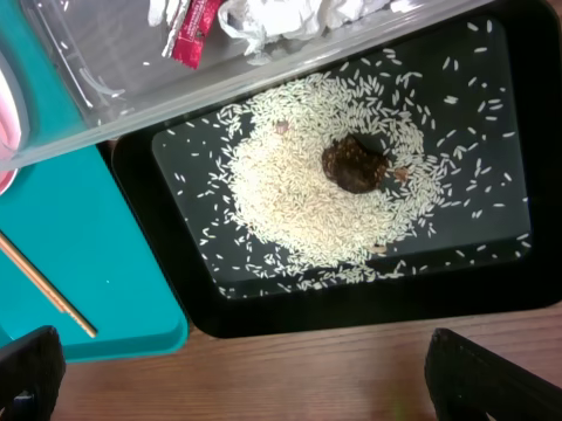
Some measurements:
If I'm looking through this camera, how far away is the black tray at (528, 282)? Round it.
Approx. 25 centimeters.
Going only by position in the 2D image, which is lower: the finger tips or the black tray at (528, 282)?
The finger tips.
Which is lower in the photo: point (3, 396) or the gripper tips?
Point (3, 396).
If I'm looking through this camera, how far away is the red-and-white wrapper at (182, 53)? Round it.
Approx. 23 centimeters.
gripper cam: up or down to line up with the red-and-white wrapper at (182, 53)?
Up.
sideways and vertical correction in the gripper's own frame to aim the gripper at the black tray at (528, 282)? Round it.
Right by 19 centimeters; down by 8 centimeters.
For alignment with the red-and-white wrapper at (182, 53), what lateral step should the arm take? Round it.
Left by 4 centimeters.
